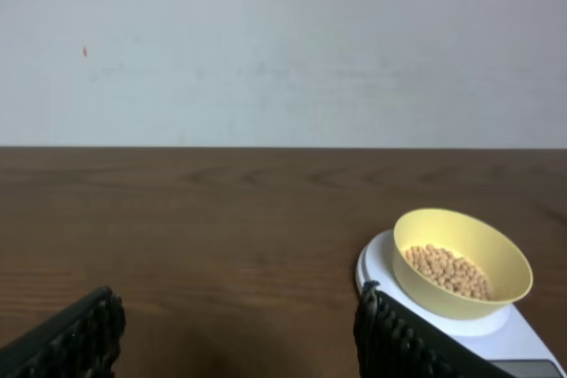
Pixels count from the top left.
Query: In your own frame, how far and which ways do you need to move to touch the white scale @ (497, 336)? (Unit: centimeters) Leave out the unit. Positive means right and up and forward.
Result: [23.9, -18.9, 15.2]
Query: lateral offset of the pale-yellow bowl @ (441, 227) from the end effector's fingertips. (Unit: centimeters) Leave out the unit. Positive means right.
Result: 21.7
Query: How far in front of the end effector tip, along its axis, is the pale-yellow bowl? (Unit: centimeters) Leave out the unit.
Result: 24.2
